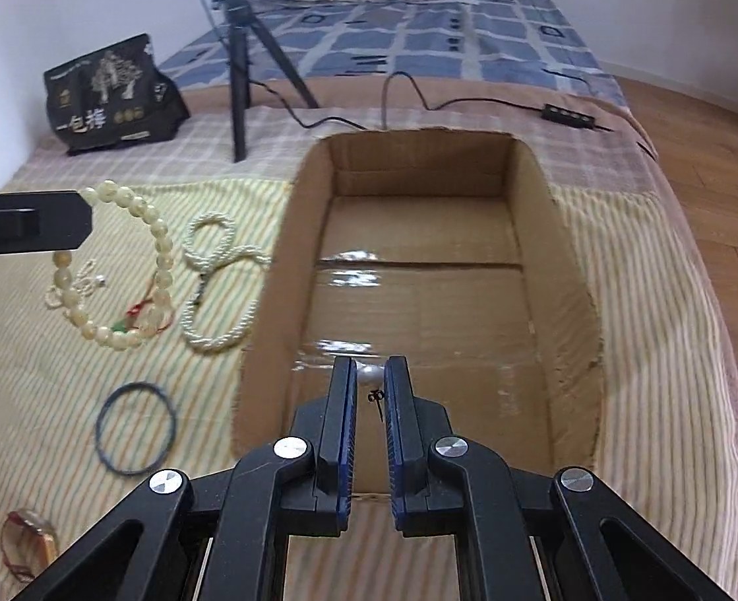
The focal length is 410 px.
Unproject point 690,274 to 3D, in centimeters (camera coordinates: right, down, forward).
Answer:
(26.6, -1.4, 25.8)

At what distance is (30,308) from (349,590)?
381 millimetres

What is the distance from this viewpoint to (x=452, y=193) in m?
0.332

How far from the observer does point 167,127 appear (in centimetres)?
45.6

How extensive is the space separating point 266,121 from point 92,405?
380 millimetres

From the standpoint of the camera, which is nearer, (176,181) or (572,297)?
(572,297)

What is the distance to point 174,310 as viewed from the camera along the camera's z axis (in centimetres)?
29.2

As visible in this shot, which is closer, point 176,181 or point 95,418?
point 95,418

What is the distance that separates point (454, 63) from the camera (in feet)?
1.893

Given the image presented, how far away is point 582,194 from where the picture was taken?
1.079 feet

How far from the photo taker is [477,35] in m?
0.676

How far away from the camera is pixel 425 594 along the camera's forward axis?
169mm

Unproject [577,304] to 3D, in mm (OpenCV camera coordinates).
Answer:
(115, 4, 205)

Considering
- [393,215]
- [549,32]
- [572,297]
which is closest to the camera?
[572,297]

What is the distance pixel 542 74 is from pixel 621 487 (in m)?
0.604

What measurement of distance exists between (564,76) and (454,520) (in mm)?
689

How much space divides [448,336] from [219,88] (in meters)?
0.549

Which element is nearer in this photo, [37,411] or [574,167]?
[37,411]

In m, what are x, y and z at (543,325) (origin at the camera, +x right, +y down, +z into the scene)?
(0.110, 0.018, 0.241)

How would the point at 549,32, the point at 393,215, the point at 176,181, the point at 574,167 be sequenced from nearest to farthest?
the point at 393,215
the point at 574,167
the point at 176,181
the point at 549,32

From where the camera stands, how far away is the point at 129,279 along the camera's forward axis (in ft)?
1.037

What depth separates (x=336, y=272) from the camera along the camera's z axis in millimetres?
295

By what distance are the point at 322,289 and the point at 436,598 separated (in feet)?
0.700
